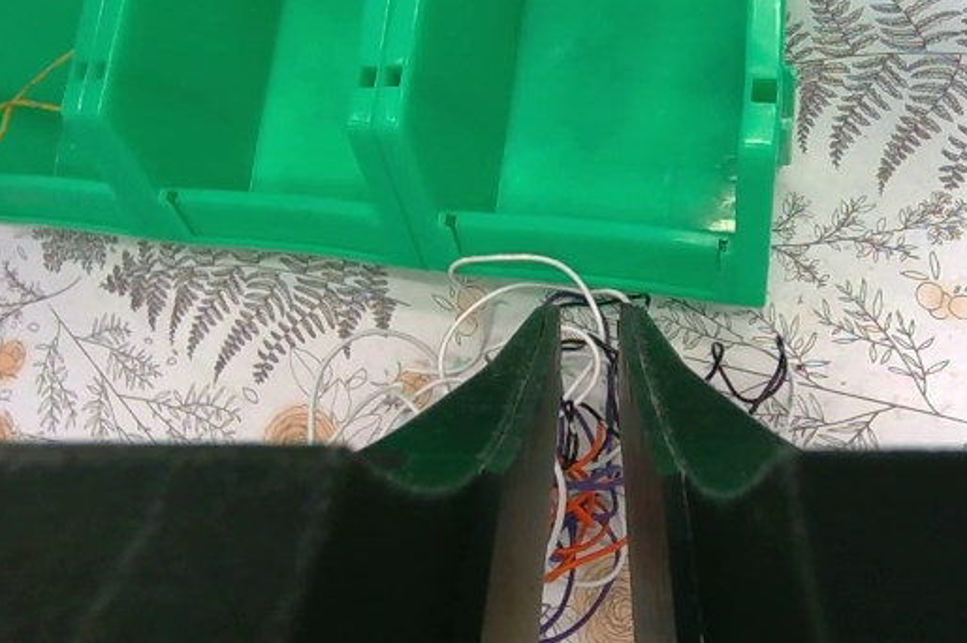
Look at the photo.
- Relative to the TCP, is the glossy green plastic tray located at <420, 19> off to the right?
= Nope.
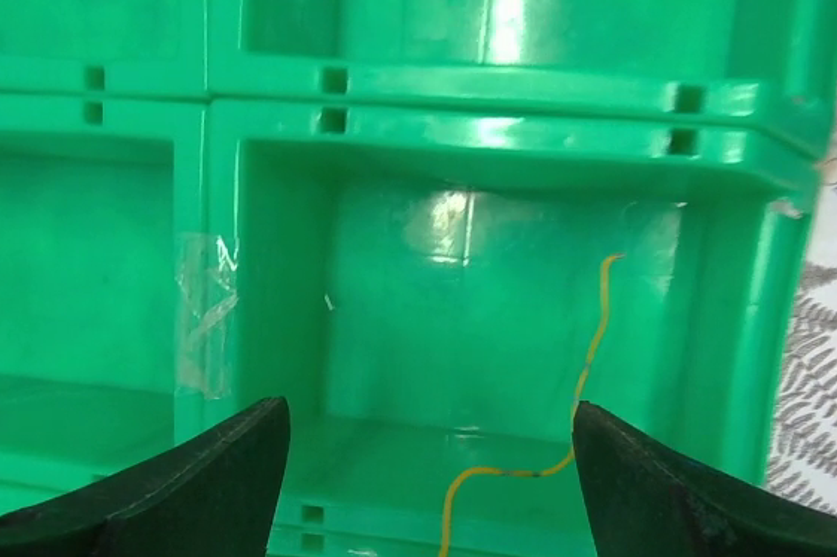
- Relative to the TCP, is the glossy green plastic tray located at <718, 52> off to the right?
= Yep.
